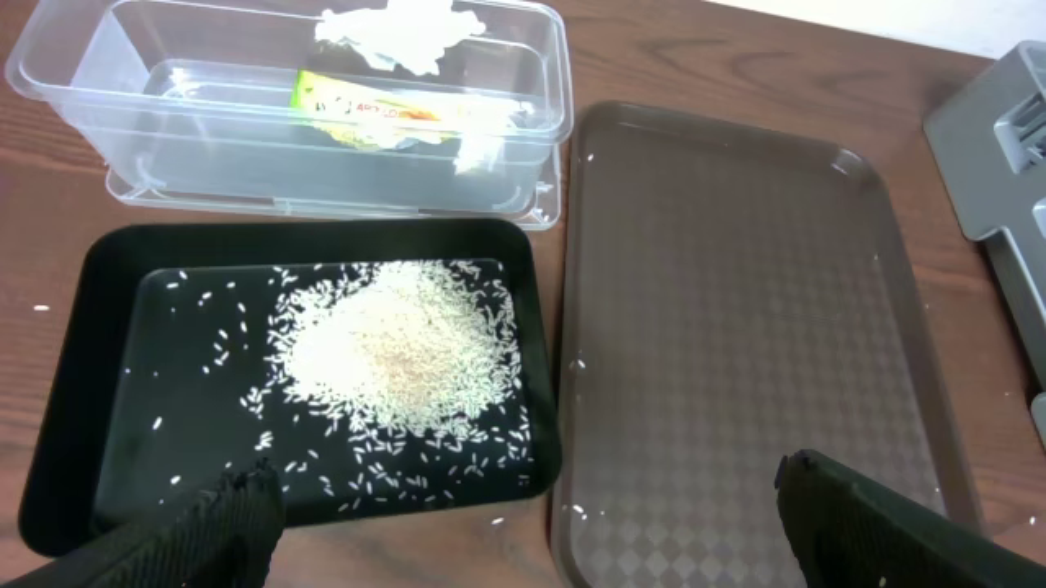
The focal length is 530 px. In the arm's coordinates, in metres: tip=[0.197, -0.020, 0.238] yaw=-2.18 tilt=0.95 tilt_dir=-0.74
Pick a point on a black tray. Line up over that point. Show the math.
Black tray: pixel (136, 351)
Where the gripper would land: (446, 543)
Offset right in the picture ~ -0.200 m
Offset up in the picture ~ 0.103 m
Picture right, in the arm's axes = (cos(yaw), sin(yaw)) = (cos(-2.18), sin(-2.18)) = (-0.572, -0.820)
Picture up, in the arm's axes = (-sin(yaw), cos(yaw)) = (0.820, -0.572)
Move = offset right * picture right + offset up * picture up = -0.200 * (-0.572, -0.820) + 0.103 * (0.820, -0.572) = (0.199, 0.105) m
New position = tip + move = (0.197, -0.020) + (0.199, 0.105) = (0.396, 0.085) m
Length of the move = sqrt(0.199**2 + 0.105**2) = 0.225 m
Already lined up (within 0.02 m)? 0.225 >= 0.02, so no
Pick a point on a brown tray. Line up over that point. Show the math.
Brown tray: pixel (749, 351)
Where the gripper would land: (446, 543)
Offset right in the picture ~ 0.217 m
Offset up in the picture ~ 0.135 m
Picture right, in the arm's axes = (cos(yaw), sin(yaw)) = (cos(-2.18), sin(-2.18)) = (-0.572, -0.820)
Picture up, in the arm's axes = (-sin(yaw), cos(yaw)) = (0.820, -0.572)
Move = offset right * picture right + offset up * picture up = 0.217 * (-0.572, -0.820) + 0.135 * (0.820, -0.572) = (-0.013, -0.255) m
New position = tip + move = (0.197, -0.020) + (-0.013, -0.255) = (0.184, -0.275) m
Length of the move = sqrt((-0.013)**2 + (-0.255)**2) = 0.255 m
Already lined up (within 0.02 m)? 0.255 >= 0.02, so no
